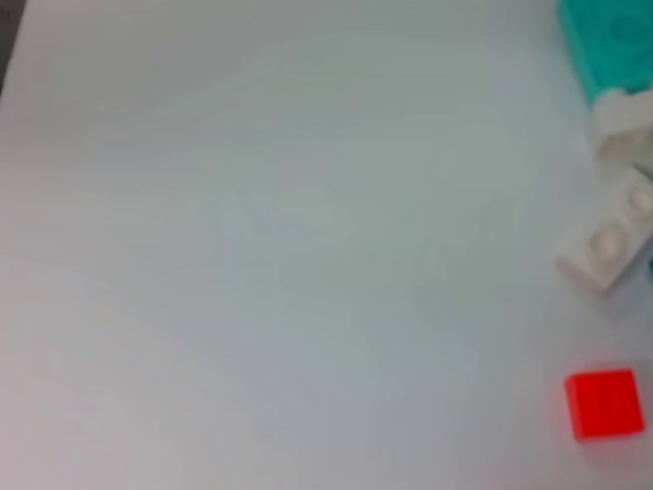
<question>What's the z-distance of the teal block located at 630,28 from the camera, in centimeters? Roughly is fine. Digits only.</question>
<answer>23</answer>
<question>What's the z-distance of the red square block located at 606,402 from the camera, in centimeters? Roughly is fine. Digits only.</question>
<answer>21</answer>
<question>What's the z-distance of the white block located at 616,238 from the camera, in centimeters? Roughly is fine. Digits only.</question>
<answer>22</answer>
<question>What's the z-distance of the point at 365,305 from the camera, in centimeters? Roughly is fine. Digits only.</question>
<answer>23</answer>
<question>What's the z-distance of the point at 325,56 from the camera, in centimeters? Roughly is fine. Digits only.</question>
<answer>25</answer>
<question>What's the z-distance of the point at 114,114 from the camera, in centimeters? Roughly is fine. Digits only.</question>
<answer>25</answer>
